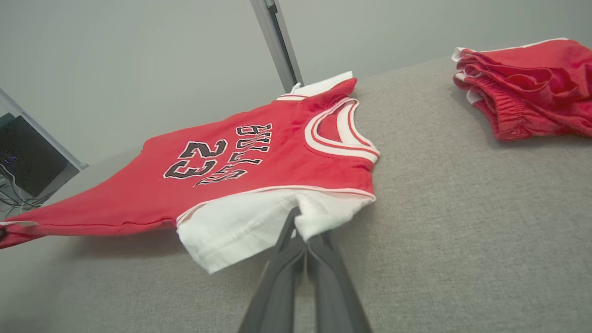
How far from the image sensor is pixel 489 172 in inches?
8.09

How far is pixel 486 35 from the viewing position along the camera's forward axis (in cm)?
65.6

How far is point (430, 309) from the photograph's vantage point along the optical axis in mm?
147

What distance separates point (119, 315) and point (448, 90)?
17.85 inches

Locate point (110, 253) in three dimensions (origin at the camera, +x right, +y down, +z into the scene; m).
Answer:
(-0.227, 0.106, 0.288)

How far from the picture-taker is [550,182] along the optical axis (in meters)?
0.182

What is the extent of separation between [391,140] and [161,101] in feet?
2.802

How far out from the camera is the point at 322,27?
2.266ft

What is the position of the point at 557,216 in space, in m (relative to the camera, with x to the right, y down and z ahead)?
(0.188, 0.035, 0.163)

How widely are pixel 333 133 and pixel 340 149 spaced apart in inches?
1.56

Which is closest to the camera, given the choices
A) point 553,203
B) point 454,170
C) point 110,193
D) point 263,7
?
point 553,203

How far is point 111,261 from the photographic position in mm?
276

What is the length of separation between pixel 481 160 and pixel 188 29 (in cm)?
79.6

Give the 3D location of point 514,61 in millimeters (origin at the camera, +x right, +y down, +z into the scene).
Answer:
(232, -113, 258)

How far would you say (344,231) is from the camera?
8.08 inches

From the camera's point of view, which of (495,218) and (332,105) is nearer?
(495,218)

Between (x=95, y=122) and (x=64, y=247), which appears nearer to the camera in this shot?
(x=64, y=247)

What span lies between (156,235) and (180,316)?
11.4 centimetres

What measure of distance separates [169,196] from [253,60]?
0.593m

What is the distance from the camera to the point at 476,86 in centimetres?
27.1

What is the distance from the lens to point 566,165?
0.188m

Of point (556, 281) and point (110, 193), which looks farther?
point (110, 193)

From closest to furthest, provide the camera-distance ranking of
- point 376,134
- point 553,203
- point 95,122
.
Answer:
point 553,203 → point 376,134 → point 95,122
